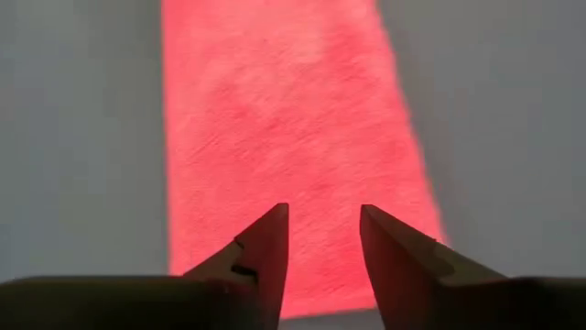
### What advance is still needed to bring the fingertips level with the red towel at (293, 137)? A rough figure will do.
10 cm

